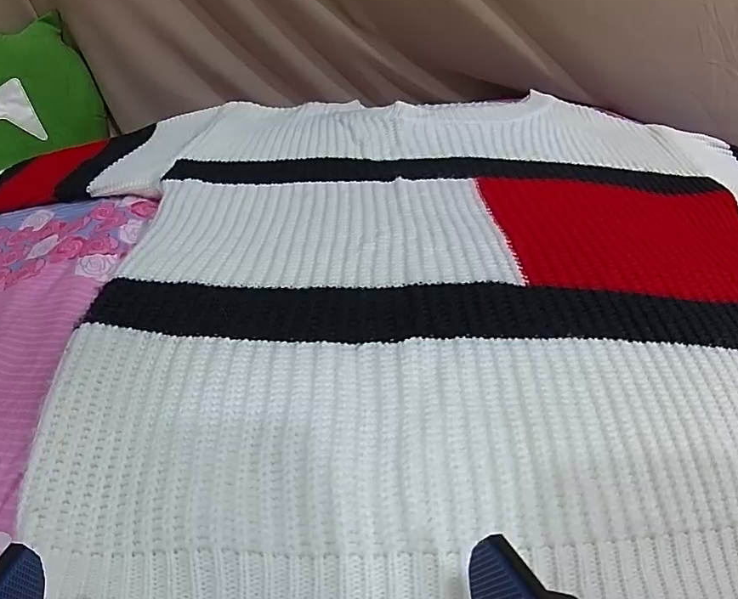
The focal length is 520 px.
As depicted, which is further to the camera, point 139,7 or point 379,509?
point 139,7

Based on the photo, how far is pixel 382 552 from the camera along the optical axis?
0.120 meters

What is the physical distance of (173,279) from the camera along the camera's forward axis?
0.230 m

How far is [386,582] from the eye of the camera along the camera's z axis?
0.114 m

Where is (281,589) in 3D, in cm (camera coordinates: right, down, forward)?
(-1.9, 6.9, 11.2)

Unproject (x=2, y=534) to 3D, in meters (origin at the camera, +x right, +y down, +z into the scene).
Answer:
(-0.116, 0.073, 0.126)

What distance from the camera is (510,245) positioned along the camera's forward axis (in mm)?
256

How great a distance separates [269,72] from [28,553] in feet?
1.897

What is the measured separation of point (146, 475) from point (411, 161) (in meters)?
0.283

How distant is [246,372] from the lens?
175 mm

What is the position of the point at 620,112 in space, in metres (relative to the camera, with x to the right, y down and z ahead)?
(0.292, -0.218, 0.524)

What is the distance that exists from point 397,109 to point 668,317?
0.974 ft

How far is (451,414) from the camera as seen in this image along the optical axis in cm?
15.8

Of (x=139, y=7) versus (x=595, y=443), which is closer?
(x=595, y=443)

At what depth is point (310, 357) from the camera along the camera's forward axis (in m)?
0.183

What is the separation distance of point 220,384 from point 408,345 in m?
0.067

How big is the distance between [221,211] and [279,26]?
1.138 ft

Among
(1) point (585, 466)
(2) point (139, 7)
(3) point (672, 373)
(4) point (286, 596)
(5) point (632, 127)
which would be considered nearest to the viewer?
(4) point (286, 596)

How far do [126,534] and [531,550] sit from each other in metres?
0.109

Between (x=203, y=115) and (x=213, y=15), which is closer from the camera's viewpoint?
(x=203, y=115)

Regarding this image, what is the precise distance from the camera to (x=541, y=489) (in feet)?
0.440

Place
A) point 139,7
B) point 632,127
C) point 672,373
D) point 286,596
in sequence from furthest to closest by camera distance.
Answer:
point 139,7, point 632,127, point 672,373, point 286,596

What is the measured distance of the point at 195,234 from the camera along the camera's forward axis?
271 mm
